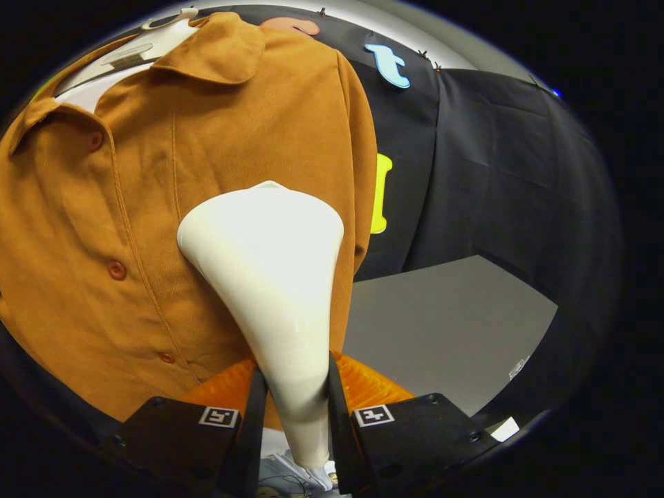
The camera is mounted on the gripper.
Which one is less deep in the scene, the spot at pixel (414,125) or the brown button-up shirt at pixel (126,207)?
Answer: The brown button-up shirt at pixel (126,207)
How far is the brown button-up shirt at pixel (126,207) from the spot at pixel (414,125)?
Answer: 0.912 metres
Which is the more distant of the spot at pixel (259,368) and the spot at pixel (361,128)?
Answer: The spot at pixel (361,128)
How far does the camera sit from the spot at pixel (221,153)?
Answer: 0.112 metres
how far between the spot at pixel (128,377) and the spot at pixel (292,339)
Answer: 0.191 metres
